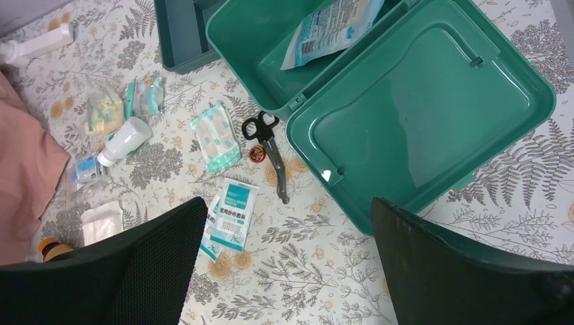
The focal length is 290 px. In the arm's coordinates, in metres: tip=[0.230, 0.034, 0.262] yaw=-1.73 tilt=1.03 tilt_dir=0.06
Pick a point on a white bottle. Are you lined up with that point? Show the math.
White bottle: at (132, 135)
Spot straight below the gripper: (344, 201)
Offset right in the picture ≈ -0.359 m
Offset up in the picture ≈ 0.109 m
Picture right, in the arm's axes = (cos(yaw), sin(yaw)) = (cos(-1.73), sin(-1.73)) = (-0.159, -0.987)
Picture up, in the arm's axes = (-sin(yaw), cos(yaw)) = (0.987, -0.159)
Move = offset right × picture right + offset up × picture up = -0.359 × (-0.159, -0.987) + 0.109 × (0.987, -0.159) = (0.165, 0.337) m
Goal = tip + move = (0.230, 0.034) + (0.165, 0.337) = (0.395, 0.371) m
Length of the move = √(0.165² + 0.337²) = 0.375 m
Lined up (within 0.02 m)? 0.375 ≥ 0.02, so no
